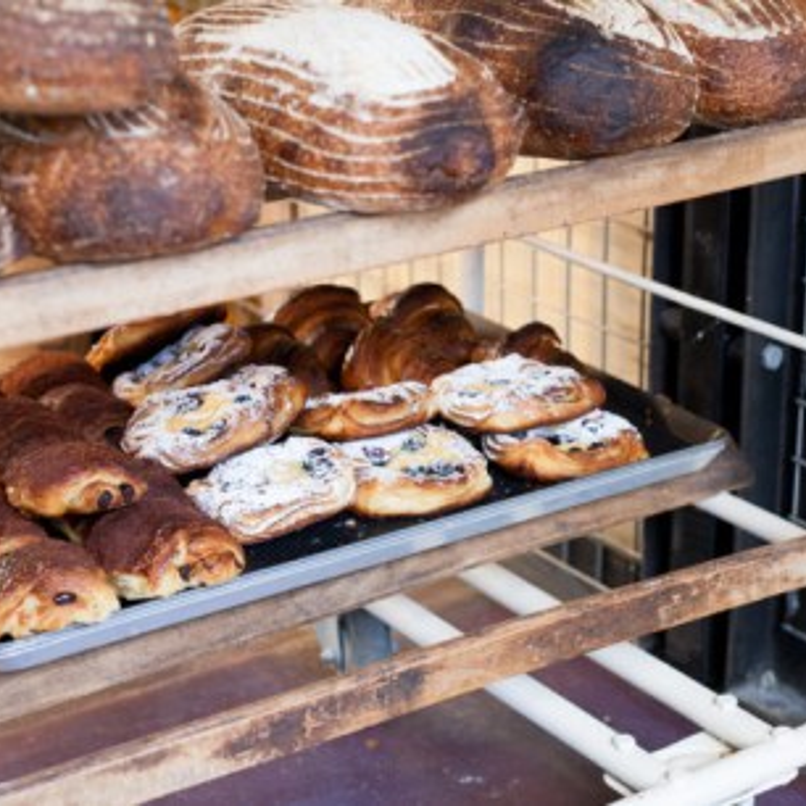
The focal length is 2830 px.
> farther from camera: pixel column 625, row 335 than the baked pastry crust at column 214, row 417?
yep
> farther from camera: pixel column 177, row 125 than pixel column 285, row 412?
nope
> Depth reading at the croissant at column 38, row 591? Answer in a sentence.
The depth of the croissant at column 38, row 591 is 6.2 feet.
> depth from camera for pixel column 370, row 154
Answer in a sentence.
Pixel column 370, row 154 appears at a camera distance of 5.9 feet.
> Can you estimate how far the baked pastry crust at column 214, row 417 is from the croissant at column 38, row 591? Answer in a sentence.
Going straight from the croissant at column 38, row 591 to the baked pastry crust at column 214, row 417 covers 0.8 feet.
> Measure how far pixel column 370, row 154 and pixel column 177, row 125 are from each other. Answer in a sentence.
As the crow flies, pixel column 370, row 154 to pixel column 177, row 125 is 0.4 feet.
